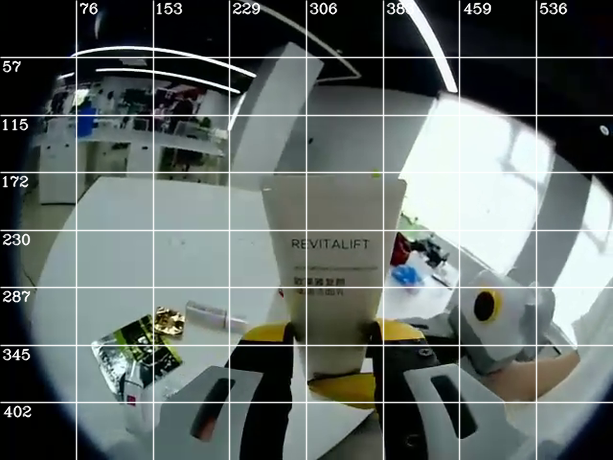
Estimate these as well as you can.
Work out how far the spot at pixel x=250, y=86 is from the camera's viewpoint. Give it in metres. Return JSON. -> {"estimate_m": 2.21}
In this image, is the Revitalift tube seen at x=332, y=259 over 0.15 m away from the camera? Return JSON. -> {"estimate": false}
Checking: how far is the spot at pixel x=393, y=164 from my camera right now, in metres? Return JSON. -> {"estimate_m": 2.28}
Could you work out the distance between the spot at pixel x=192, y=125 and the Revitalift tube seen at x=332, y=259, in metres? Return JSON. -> {"estimate_m": 3.92}
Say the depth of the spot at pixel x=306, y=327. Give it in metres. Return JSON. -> {"estimate_m": 0.10}
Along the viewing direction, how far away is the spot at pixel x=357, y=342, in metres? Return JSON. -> {"estimate_m": 0.10}
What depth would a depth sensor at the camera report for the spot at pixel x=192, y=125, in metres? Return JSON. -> {"estimate_m": 2.55}
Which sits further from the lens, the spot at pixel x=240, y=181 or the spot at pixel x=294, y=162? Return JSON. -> {"estimate": "spot at pixel x=294, y=162"}
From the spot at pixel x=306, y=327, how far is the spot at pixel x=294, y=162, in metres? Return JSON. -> {"estimate_m": 3.50}
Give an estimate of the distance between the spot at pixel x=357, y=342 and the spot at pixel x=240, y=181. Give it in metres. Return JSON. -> {"estimate_m": 2.91}
